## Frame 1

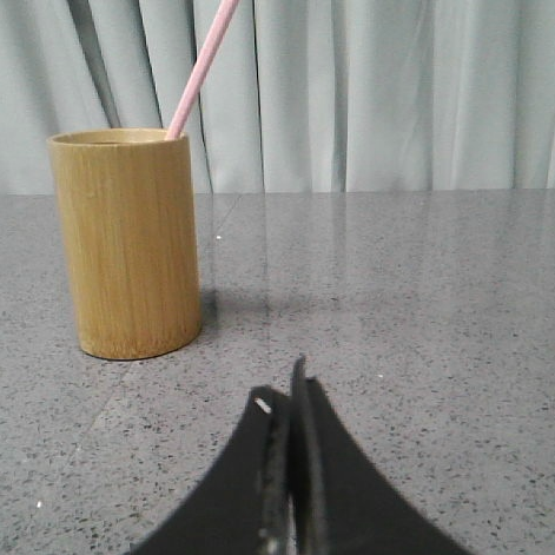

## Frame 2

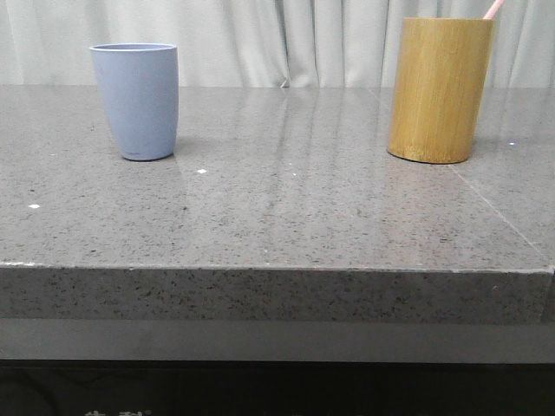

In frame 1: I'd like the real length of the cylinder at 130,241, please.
About 15.1 cm.
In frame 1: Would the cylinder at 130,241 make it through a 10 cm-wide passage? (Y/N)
Y
